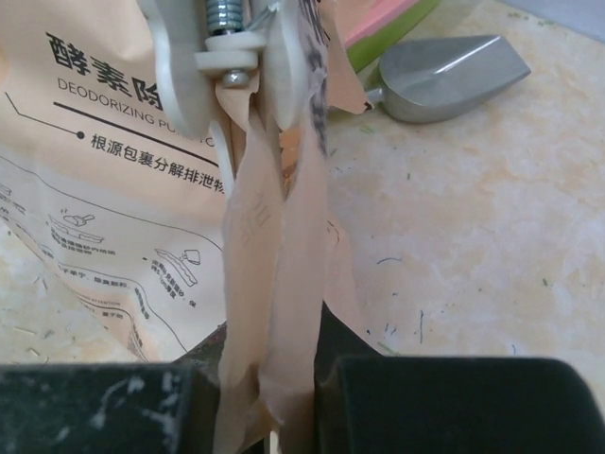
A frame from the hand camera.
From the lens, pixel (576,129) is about 377 millimeters away.
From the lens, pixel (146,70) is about 116 millimeters away.
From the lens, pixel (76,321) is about 300 millimeters away.
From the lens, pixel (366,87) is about 376 millimeters away.
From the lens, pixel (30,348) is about 292 millimeters away.
